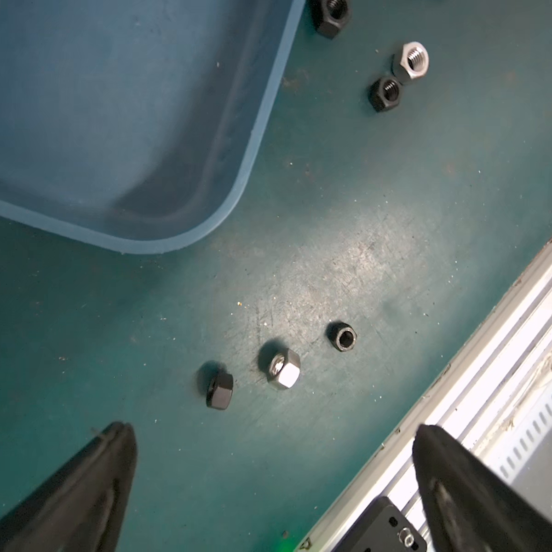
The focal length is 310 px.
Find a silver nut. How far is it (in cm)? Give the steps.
Location: (413, 60)
Endpoints: (392, 71), (427, 53)
Size in the image = sqrt((427 - 392)^2 + (71 - 53)^2) = 39 px
Actual size ≈ 3.0 cm
Depth = focal length * actual size / size in the image = 310 * 3.0 / 39 = 23.8 cm
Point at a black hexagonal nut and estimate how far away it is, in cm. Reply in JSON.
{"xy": [330, 21], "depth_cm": 20.9}
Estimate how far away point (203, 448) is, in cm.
21.5
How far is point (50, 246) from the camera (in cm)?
18.0
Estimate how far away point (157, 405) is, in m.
0.20
